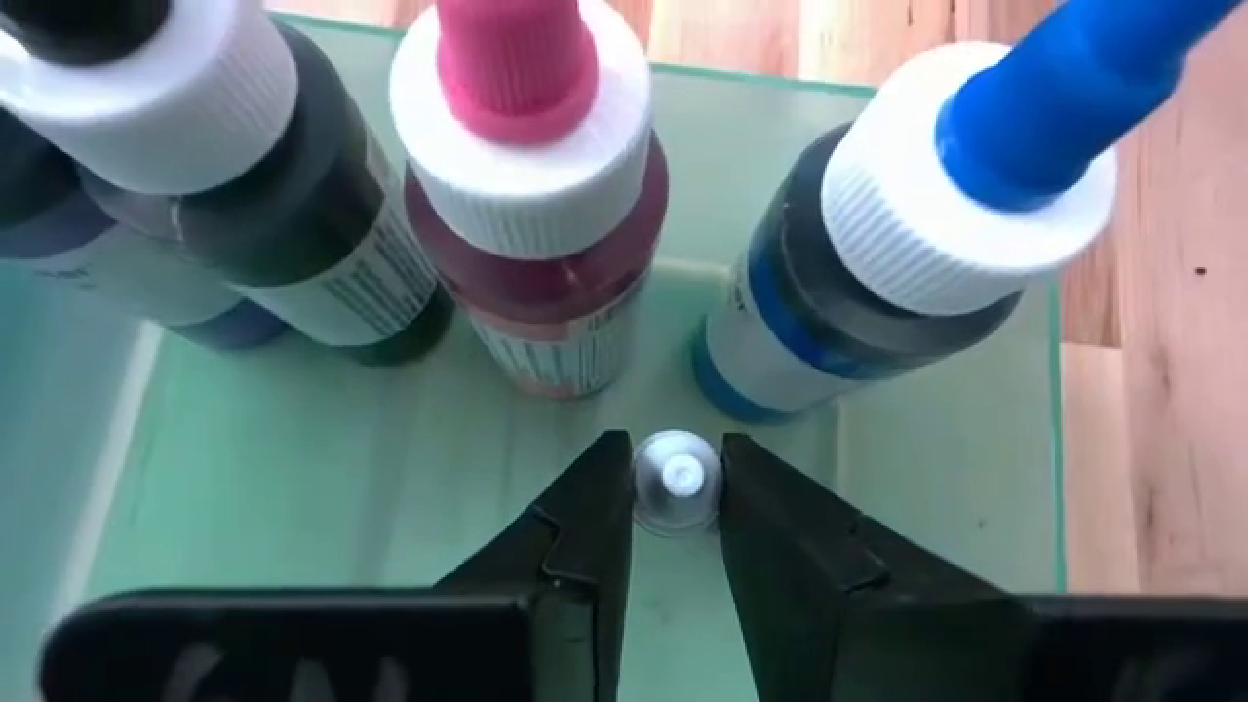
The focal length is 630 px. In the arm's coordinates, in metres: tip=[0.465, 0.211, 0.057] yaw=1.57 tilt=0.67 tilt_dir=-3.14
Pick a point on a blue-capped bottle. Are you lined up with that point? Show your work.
Blue-capped bottle: at (907, 223)
Where the gripper would land if it went straight down: (687, 466)
Error right in the picture ≈ 0.018 m
Error up in the picture ≈ 0.016 m
Picture right, in the arm's axes = (cos(yaw), sin(yaw)) = (cos(1.57), sin(1.57)) = (0.001, 1.000)
Picture up, in the arm's axes = (-sin(yaw), cos(yaw)) = (-1.000, 0.001)
Move = error right * picture right + error up * picture up = 0.018 * (0.001, 1.000) + 0.016 * (-1.000, 0.001) = (-0.016, 0.018) m
Goal = tip + move = (0.465, 0.211) + (-0.016, 0.018) = (0.449, 0.229) m
Length of the move = sqrt((-0.016)^2 + 0.018^2) = 0.024 m
Lined up (within 0.02 m)? 0.024 >= 0.02, so no
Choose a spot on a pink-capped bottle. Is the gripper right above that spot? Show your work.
Pink-capped bottle: at (537, 192)
Where the gripper would land if it went straight down: (687, 466)
Error right in the picture ≈ -0.019 m
Error up in the picture ≈ 0.018 m
Picture right, in the arm's axes = (cos(yaw), sin(yaw)) = (cos(1.57), sin(1.57)) = (0.001, 1.000)
Picture up, in the arm's axes = (-sin(yaw), cos(yaw)) = (-1.000, 0.001)
Move = error right * picture right + error up * picture up = -0.019 * (0.001, 1.000) + 0.018 * (-1.000, 0.001) = (-0.018, -0.019) m
Goal = tip + move = (0.465, 0.211) + (-0.018, -0.019) = (0.447, 0.192) m
Length of the move = sqrt((-0.018)^2 + (-0.019)^2) = 0.026 m
Lined up (within 0.02 m)? 0.026 >= 0.02, so no
